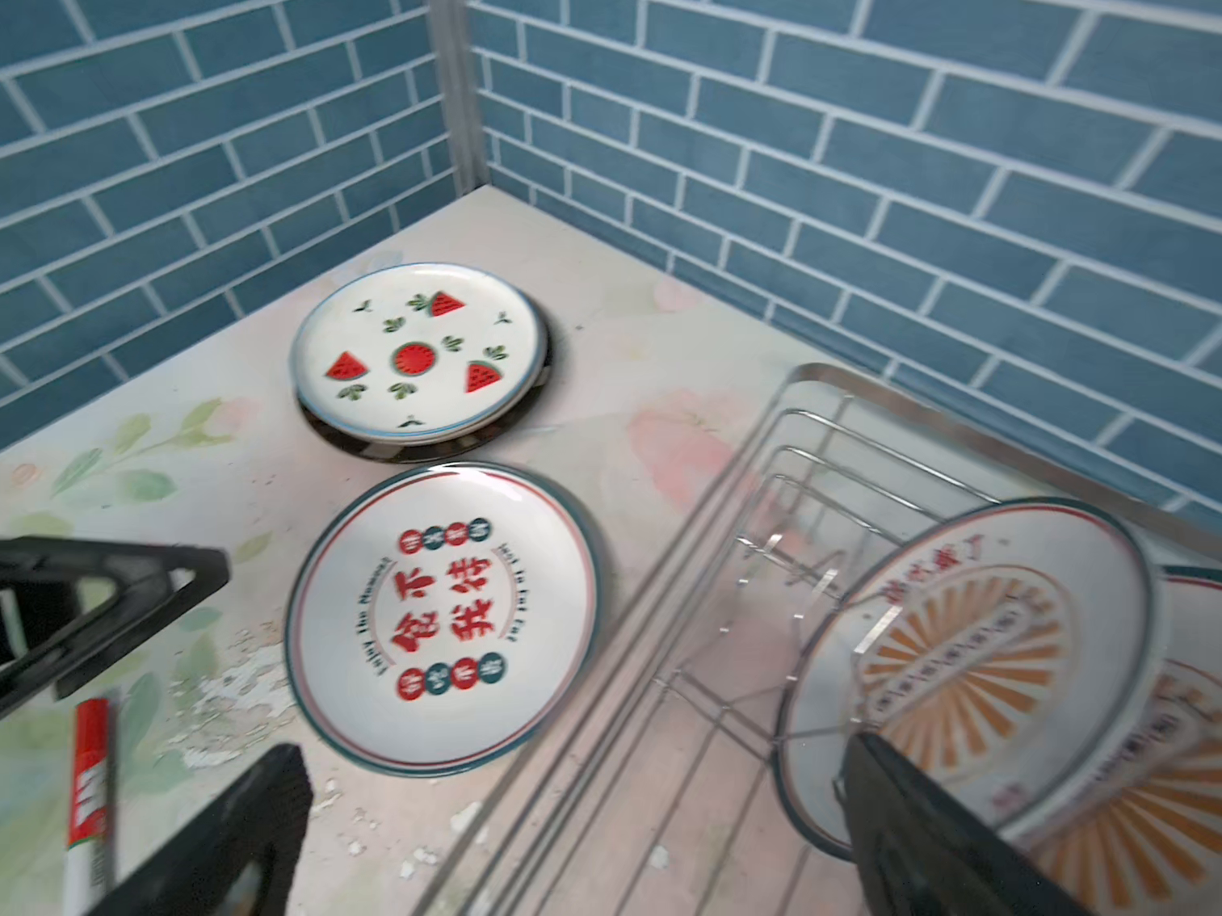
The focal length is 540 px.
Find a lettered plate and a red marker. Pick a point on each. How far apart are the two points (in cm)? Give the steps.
Lettered plate: pixel (992, 644), depth ≈ 21.8 cm
Red marker: pixel (87, 880), depth ≈ 27.7 cm
Offset across the image ≈ 43.6 cm
Depth offset = 27.7 - 21.8 = 5.9 cm
Total distance = √(offset across the image² + depth offset²) = √(43.6² + 5.9²) = 44.0 cm
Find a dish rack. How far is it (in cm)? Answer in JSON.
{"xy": [631, 817], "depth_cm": 29.9}
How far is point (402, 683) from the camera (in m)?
0.339
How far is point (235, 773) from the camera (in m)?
0.315
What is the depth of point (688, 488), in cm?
42.8
